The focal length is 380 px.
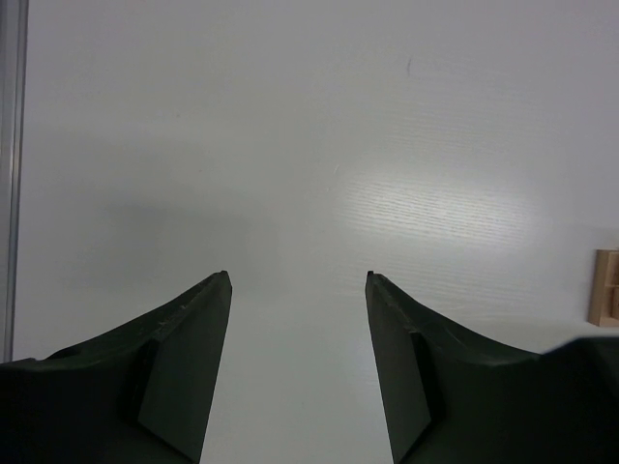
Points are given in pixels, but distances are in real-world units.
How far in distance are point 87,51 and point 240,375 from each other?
324mm

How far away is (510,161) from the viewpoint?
13.96 inches

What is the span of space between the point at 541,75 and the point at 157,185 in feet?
1.203

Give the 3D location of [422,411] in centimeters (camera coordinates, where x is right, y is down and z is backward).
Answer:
(2.1, 3.5, -7.3)

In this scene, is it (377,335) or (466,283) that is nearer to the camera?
(377,335)

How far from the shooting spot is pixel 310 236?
354mm

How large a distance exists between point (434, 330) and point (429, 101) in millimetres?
306

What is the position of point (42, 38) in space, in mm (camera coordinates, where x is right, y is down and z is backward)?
(-234, -168, -324)

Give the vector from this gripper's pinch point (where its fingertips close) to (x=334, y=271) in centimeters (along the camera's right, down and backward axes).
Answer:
(2.7, 1.8, -20.9)

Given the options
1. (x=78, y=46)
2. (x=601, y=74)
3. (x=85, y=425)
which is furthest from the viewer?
(x=601, y=74)

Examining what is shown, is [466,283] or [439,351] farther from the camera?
[466,283]

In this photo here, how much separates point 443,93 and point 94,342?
1.139ft

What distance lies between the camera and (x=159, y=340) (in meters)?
0.081

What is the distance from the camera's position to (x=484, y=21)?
34.0cm

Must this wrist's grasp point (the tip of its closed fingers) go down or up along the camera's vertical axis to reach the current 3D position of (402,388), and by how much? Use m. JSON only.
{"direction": "down", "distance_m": 0.018}

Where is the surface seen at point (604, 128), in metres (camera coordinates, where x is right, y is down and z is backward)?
(0.275, -0.099, -0.355)

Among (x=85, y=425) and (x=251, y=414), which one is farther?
(x=251, y=414)

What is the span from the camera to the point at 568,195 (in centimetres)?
36.1

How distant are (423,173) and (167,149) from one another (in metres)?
0.234

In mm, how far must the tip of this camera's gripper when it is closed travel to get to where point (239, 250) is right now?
212

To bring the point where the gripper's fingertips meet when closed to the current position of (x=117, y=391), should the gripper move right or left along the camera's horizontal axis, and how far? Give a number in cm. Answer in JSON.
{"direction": "left", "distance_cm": 2.6}

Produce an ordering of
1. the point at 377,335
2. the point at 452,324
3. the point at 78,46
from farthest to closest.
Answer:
the point at 78,46 → the point at 377,335 → the point at 452,324

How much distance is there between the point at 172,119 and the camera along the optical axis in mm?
336

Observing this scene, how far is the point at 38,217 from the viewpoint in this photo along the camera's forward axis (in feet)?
1.115

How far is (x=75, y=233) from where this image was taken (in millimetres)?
343

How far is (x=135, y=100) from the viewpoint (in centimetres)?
33.3

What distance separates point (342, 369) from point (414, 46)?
1.015 ft
